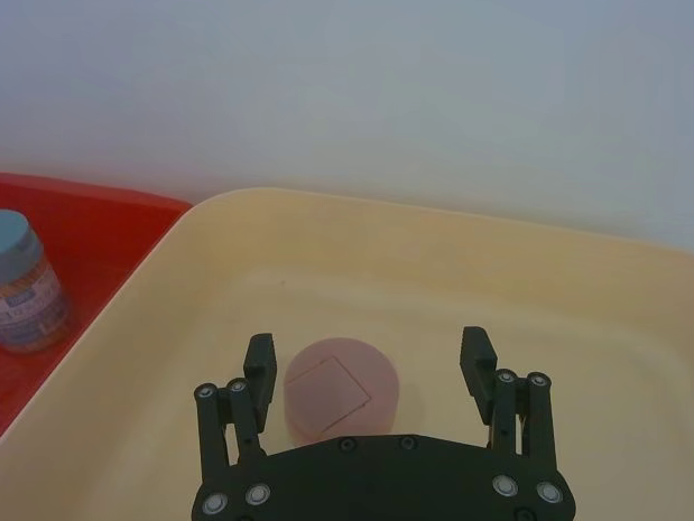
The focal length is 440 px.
What's the distance to the point at 83,317 from the camera position? Tell me briefly.
Answer:
Around 0.305 m.
I need to know which of the point at 637,188 and the point at 204,304 is farther from the camera. Tell me briefly.
Answer:
It would be the point at 204,304.
The point at 660,82 and the point at 221,281: which one is nearer to the camera? Tell me briefly.
Answer:
Should be the point at 660,82.
Need depth of the point at 395,287 from the camera. Tell me briefly.
Answer:
It's roughly 0.328 m from the lens.
